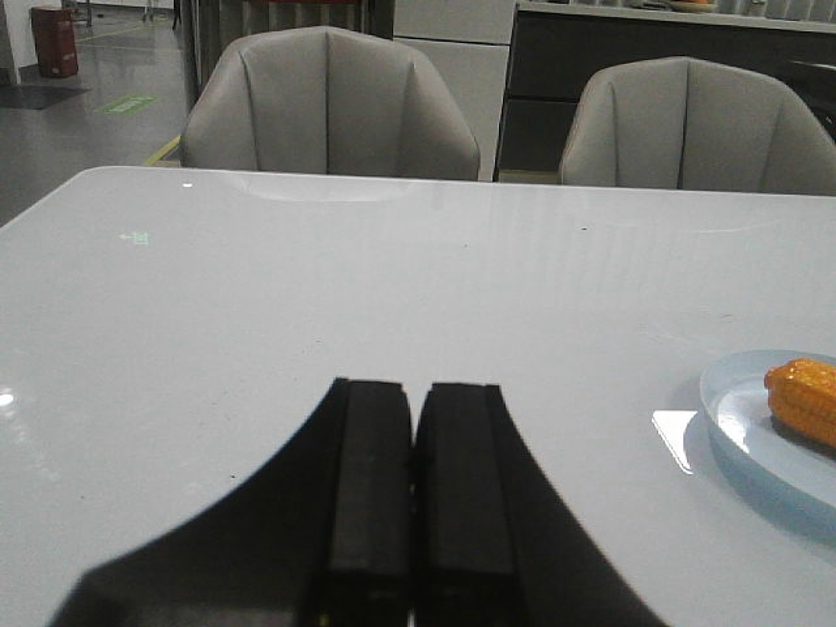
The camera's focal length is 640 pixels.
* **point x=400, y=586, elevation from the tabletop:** 191 millimetres.
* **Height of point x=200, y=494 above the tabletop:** 0 millimetres.
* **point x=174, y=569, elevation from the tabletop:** 197 millimetres.
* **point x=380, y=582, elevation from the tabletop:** 191 millimetres.
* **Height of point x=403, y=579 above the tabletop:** 192 millimetres.
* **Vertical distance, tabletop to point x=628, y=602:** 193 millimetres.
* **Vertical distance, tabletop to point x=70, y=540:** 0 millimetres.
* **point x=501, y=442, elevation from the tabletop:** 190 millimetres.
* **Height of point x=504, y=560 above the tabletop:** 193 millimetres.
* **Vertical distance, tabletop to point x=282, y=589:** 196 millimetres.
